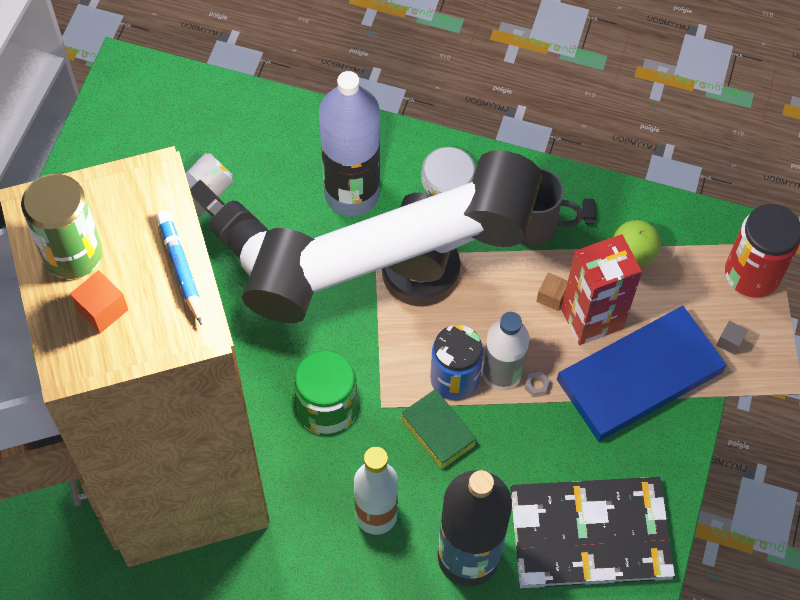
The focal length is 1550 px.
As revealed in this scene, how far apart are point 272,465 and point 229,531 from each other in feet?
0.411

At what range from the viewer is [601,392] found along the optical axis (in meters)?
2.265

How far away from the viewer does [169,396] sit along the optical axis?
67.44 inches

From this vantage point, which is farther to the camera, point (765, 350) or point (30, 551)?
point (765, 350)

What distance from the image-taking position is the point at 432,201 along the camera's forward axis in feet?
6.895

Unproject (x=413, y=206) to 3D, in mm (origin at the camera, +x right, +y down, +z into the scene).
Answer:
(18, -127, 2105)

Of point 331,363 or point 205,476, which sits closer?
point 205,476

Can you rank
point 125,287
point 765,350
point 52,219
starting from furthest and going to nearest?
point 765,350 > point 125,287 > point 52,219

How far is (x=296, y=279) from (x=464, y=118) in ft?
4.535

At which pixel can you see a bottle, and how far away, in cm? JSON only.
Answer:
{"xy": [376, 493], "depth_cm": 206.2}

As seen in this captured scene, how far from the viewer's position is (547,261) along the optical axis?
2.393 metres

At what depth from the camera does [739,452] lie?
3.049 m

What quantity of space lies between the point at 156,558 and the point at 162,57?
85.4 centimetres

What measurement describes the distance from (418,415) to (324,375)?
0.162 metres

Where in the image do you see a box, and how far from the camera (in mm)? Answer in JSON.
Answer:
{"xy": [600, 289], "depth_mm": 2170}

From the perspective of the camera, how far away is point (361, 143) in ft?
7.356

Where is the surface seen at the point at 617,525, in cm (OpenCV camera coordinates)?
(30.8, 31.9, 219.2)

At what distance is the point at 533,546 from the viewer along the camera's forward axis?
2.177m

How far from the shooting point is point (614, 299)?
2.223 m
